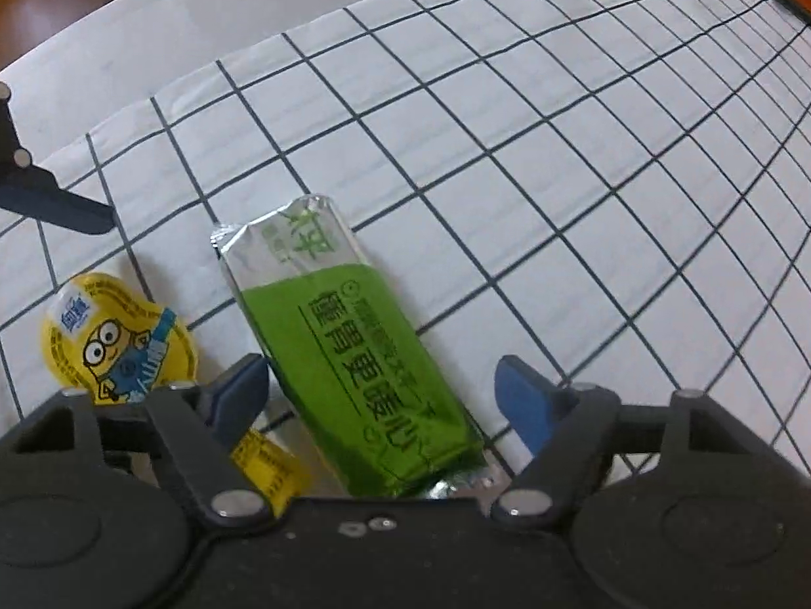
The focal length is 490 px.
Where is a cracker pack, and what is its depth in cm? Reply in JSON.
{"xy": [354, 347], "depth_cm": 15.2}
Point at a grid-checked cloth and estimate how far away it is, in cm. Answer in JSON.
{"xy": [558, 117], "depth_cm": 22.3}
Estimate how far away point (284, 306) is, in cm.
15.6
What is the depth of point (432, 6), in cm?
25.5
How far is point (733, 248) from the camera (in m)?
0.198
